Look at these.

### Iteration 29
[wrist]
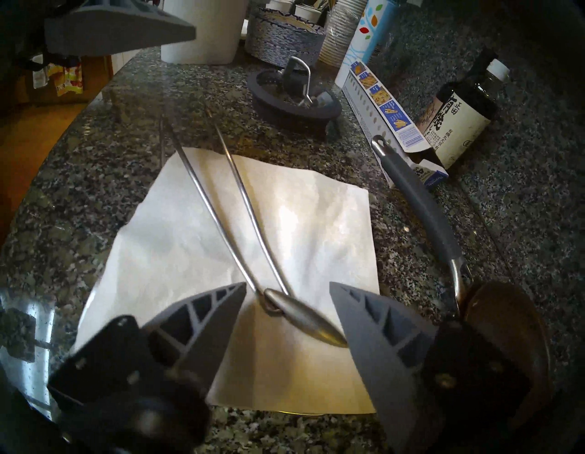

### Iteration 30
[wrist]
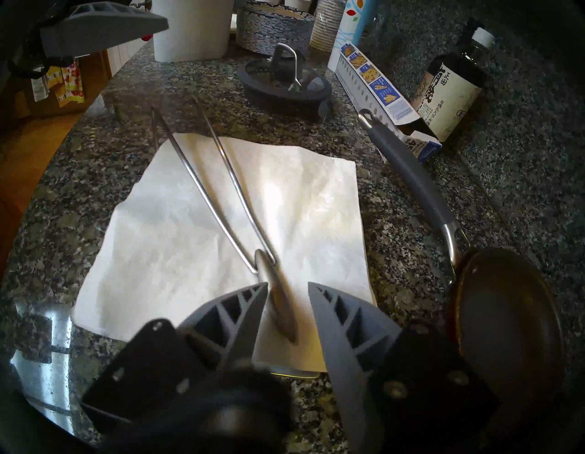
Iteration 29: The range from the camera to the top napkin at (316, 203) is 7 inches.
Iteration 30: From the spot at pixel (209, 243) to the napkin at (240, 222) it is 1 inch.
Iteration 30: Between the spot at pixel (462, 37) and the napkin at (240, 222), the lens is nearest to the napkin at (240, 222).
